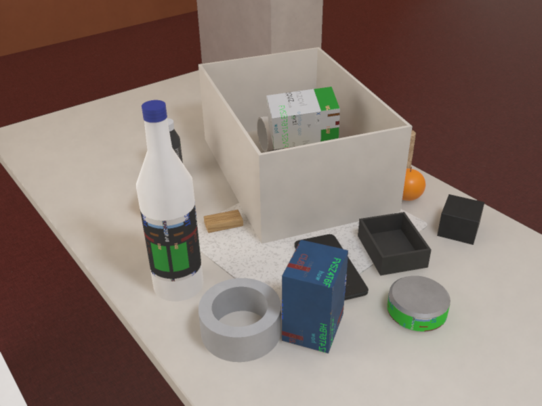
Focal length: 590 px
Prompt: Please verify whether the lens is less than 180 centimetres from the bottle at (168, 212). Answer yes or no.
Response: yes

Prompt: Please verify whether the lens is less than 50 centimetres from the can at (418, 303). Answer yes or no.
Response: no

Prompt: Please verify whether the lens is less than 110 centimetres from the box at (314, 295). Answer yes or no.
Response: yes

